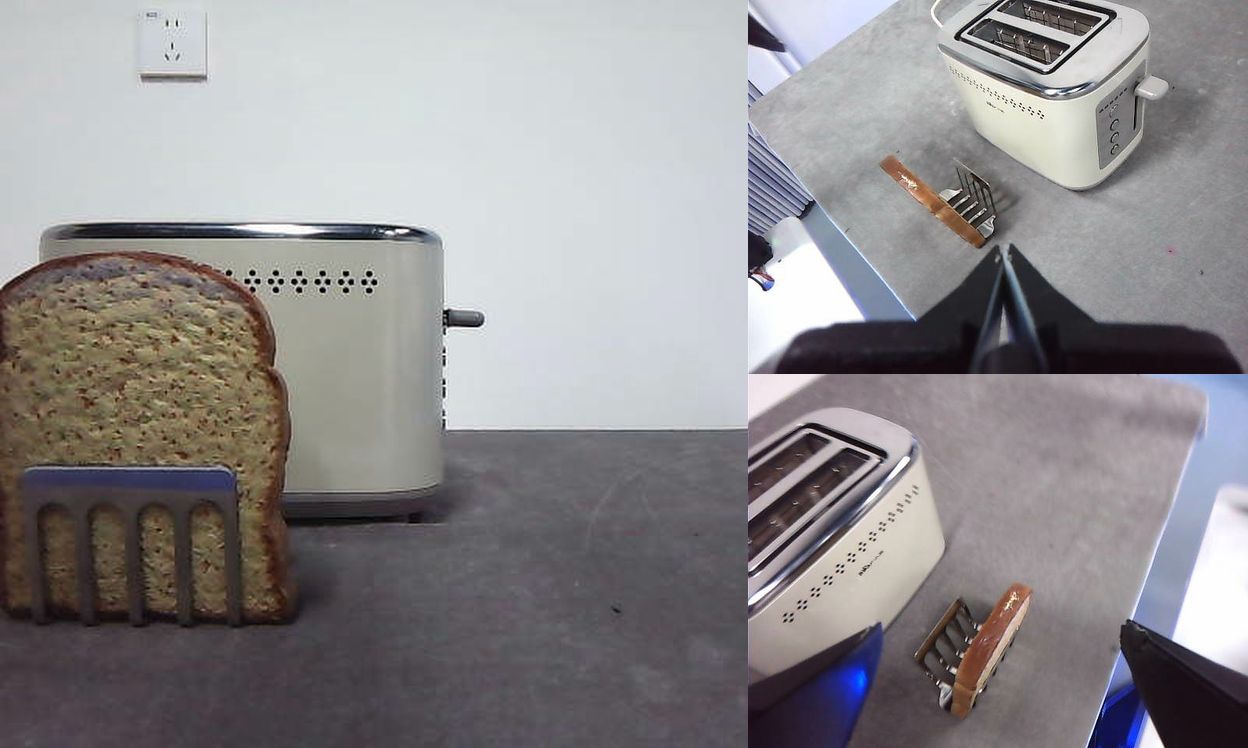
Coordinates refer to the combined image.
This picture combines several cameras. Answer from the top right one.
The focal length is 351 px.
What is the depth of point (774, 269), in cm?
51.8
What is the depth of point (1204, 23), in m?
0.607
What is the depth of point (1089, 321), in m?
0.079
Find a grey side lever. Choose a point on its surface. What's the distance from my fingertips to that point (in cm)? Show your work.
Where the fingertips would meet: at (1007, 270), depth ≈ 12.3 cm
Grey side lever: at (1150, 87), depth ≈ 36.8 cm
Ahead = object depth − fingertip depth = 36.8 − 12.3 = 24.5 cm
Right of the fingertips ≈ 15.1 cm
Down from the fingertips ≈ -13.2 cm
Total distance = √(ahead² + right² + down²) = √(24.5² + 15.1² + (-13.2)²) = 31.7 cm
